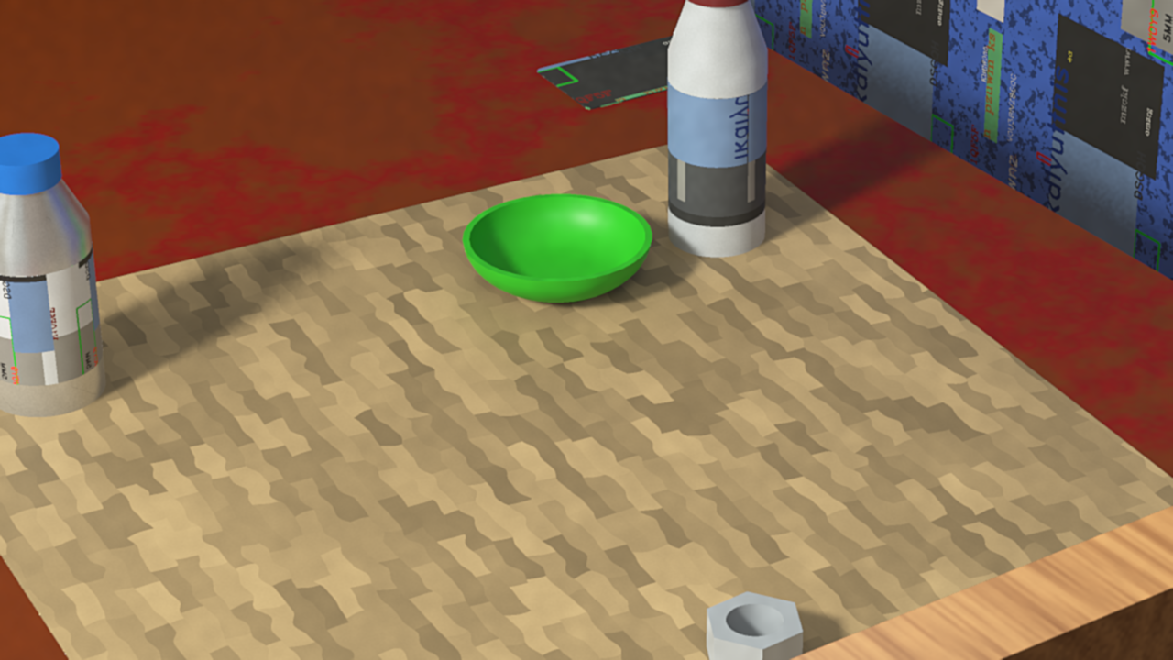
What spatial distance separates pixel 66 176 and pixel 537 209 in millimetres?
236

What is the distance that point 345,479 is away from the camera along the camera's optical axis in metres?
1.275

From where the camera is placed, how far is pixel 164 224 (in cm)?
147.2

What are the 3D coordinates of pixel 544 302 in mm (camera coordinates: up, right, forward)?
(12, -18, 1400)

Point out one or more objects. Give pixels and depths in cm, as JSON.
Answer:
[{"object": "bowl", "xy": [557, 246], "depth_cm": 143.7}, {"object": "card", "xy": [613, 74], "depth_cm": 160.5}]

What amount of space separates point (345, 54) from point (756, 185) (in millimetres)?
296

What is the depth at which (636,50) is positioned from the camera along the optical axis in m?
1.630

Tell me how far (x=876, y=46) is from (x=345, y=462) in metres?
0.883

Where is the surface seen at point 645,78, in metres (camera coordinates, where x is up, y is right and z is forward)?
(0.125, 0.029, 1.601)

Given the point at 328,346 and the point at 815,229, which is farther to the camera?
the point at 815,229

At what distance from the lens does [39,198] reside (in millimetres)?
1285

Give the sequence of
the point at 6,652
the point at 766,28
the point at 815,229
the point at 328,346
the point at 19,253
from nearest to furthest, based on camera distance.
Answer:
the point at 6,652 < the point at 19,253 < the point at 328,346 < the point at 815,229 < the point at 766,28

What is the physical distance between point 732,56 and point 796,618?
32.3 cm

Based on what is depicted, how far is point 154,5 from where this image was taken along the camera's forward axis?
1.691m

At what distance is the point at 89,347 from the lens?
4.330 ft

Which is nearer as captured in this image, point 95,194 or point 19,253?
point 19,253

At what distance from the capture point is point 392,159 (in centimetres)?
152.6

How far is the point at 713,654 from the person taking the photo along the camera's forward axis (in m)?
1.151
